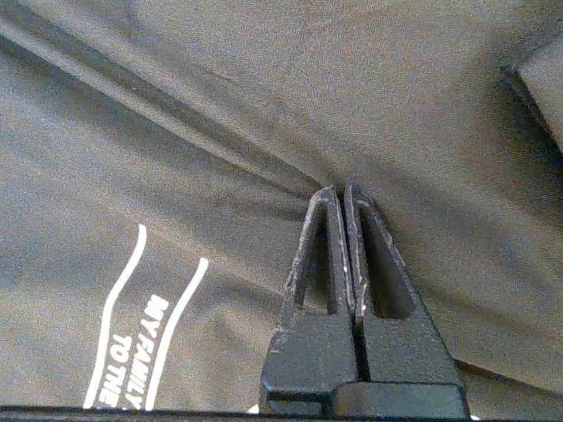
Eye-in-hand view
Okay, point (367, 353) versus point (275, 300): which one's closer to the camera? Answer in a sentence.
Between point (367, 353) and point (275, 300), the one more in the foreground is point (367, 353).
Okay, point (91, 95) versus point (315, 383): which one's closer to the camera? Answer in a sentence.
Between point (91, 95) and point (315, 383), the one more in the foreground is point (315, 383).
Okay, point (558, 324) versus point (256, 292): which one's closer to the camera? Answer in a sentence.
Between point (558, 324) and point (256, 292), the one more in the foreground is point (558, 324).
Find the real distance, not the image one, between point (256, 292) and point (367, 353). A rough figure will do. Answer in a sentence.
The 3D distance between point (256, 292) and point (367, 353) comes to 0.06 meters.
So how far away from us is point (38, 32) in this picture? A rough figure will do. Answer in a sentence.
The distance from the camera to point (38, 32) comes out to 0.14 meters.
Tell me how far it is between point (38, 32) and point (91, 95). A rough figure will do. Answer in a sentence.
As the crow flies, point (38, 32) to point (91, 95) is 0.03 meters.
How far is point (558, 324) away from point (315, 383)? A rough figure will do. Answer in a sentence.
In the real scene, point (558, 324) and point (315, 383) are separated by 0.08 meters, point to point.
